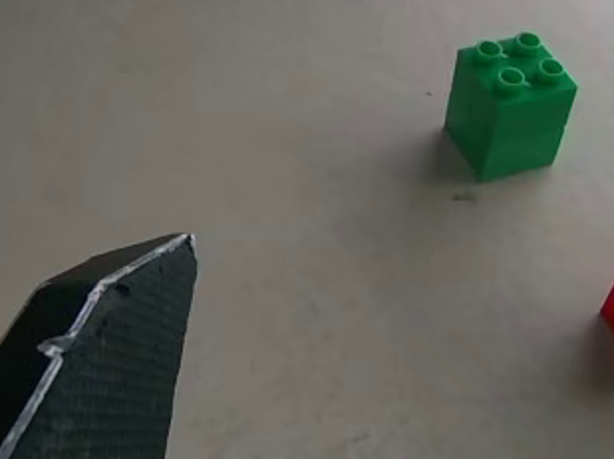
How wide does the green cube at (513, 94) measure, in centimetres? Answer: 4.8 cm.
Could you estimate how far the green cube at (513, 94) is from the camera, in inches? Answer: 9.9 in.
